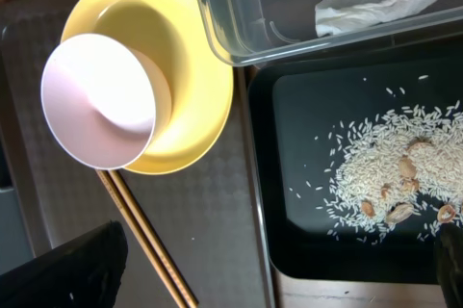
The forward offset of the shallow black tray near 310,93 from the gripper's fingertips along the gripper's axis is 198 mm.
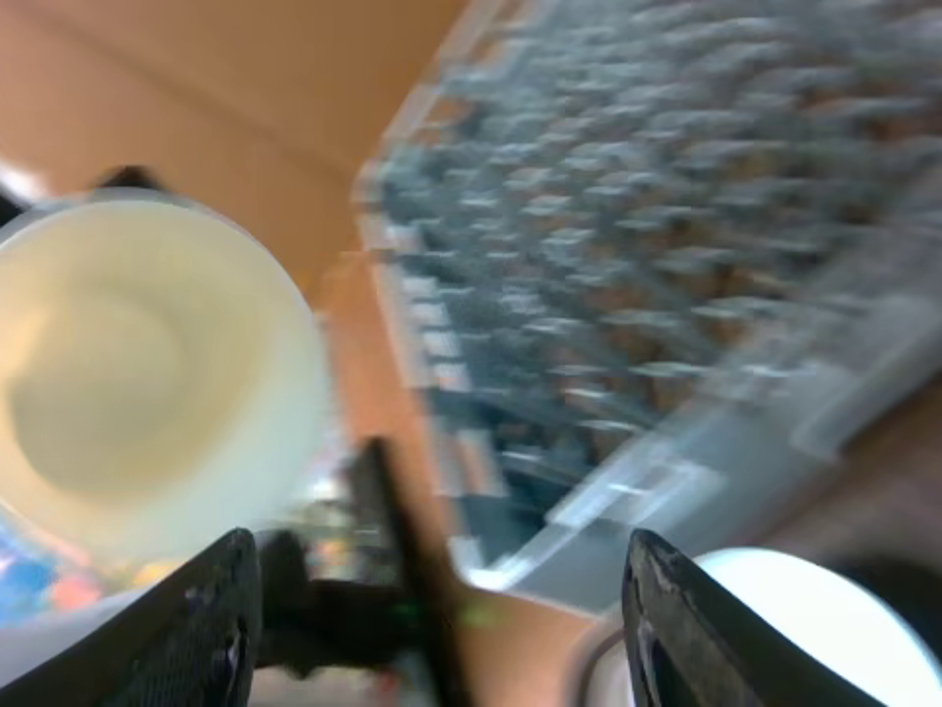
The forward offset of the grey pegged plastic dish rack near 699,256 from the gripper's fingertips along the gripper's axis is 325 mm.
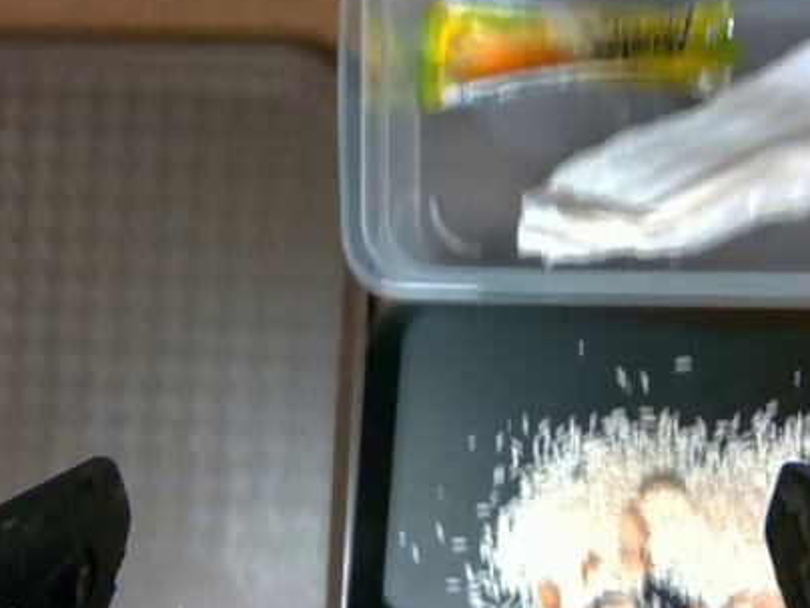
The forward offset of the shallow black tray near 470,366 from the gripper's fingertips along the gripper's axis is 187 mm.
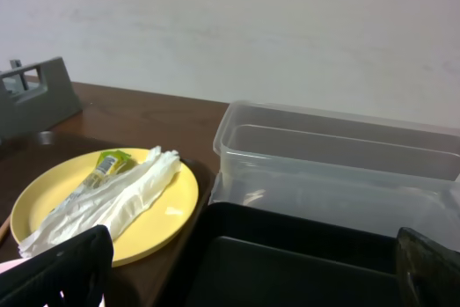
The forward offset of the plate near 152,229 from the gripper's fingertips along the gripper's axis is 167 mm.
